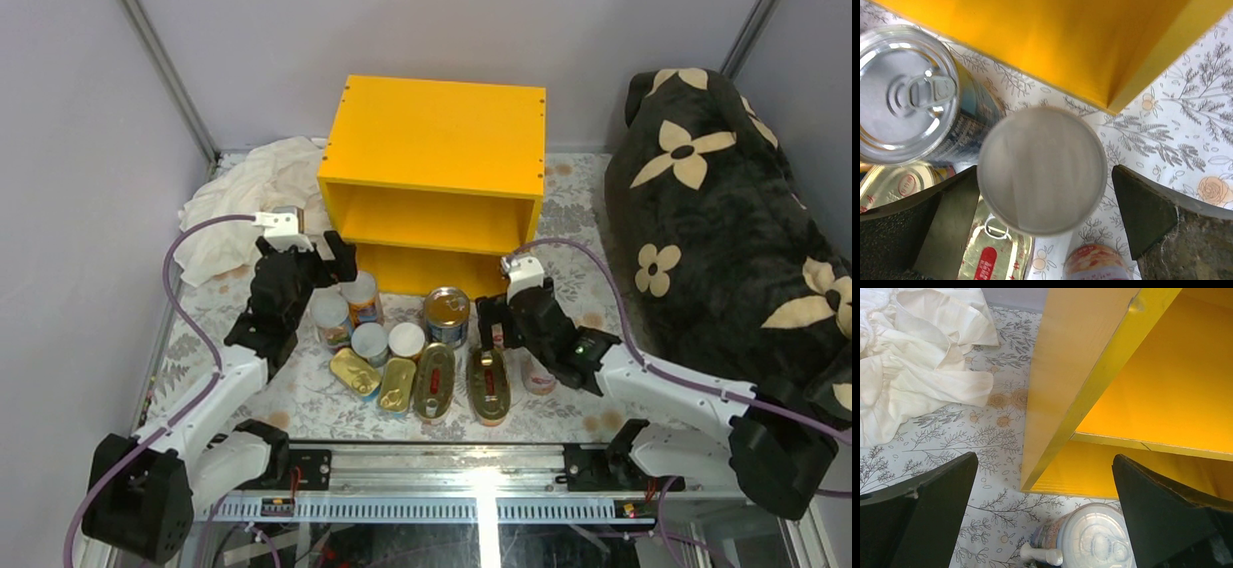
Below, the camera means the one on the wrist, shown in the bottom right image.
<question>how much do we shift the wrist sideways to center the fingers on the white-lidded can at pixel [1096, 542]
In cm, please.</question>
<answer>4.0 cm to the right</answer>
